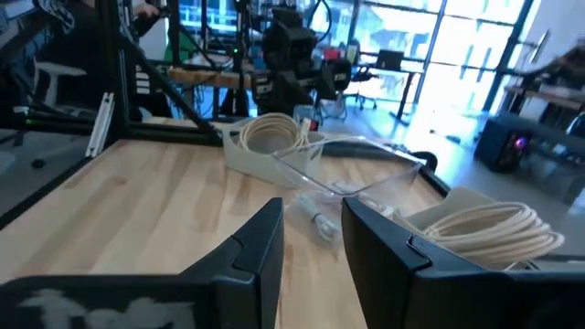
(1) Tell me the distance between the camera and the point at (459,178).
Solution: 2.85 m
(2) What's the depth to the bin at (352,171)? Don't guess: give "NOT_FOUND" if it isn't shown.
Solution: 0.69 m
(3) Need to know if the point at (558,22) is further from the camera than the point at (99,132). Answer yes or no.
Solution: yes
